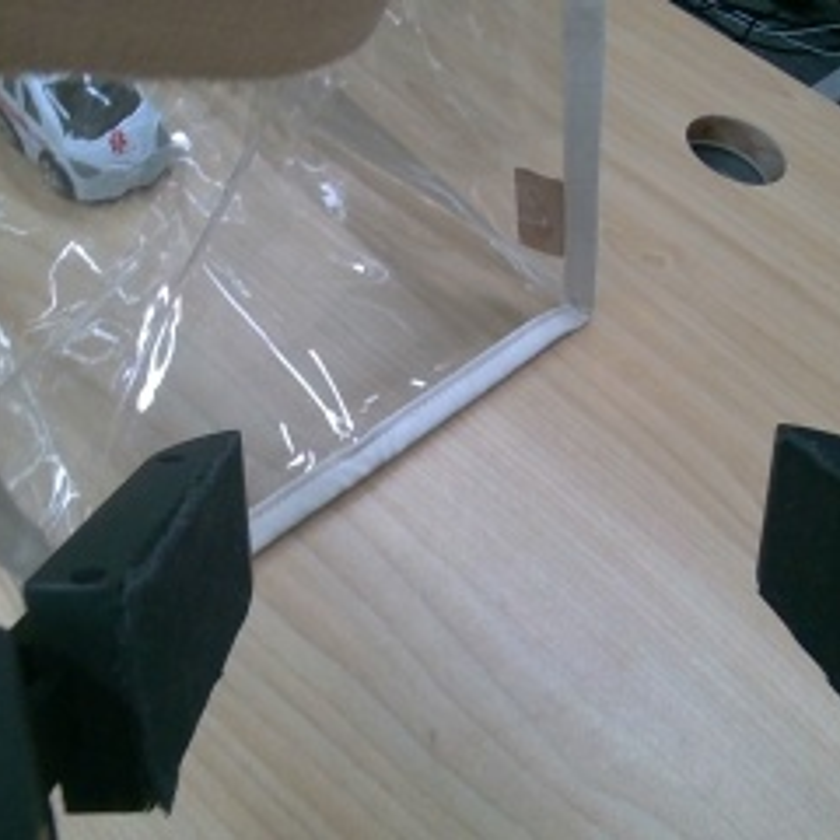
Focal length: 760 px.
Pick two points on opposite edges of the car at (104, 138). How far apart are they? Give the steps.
Physical size ≈ 6.0 cm
Opposite edges: (5, 138), (169, 138)
Apparent size = 169 - 5 = 164 px
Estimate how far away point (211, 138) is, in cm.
29.2
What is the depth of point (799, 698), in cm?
21.8
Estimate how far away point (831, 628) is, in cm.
8.7
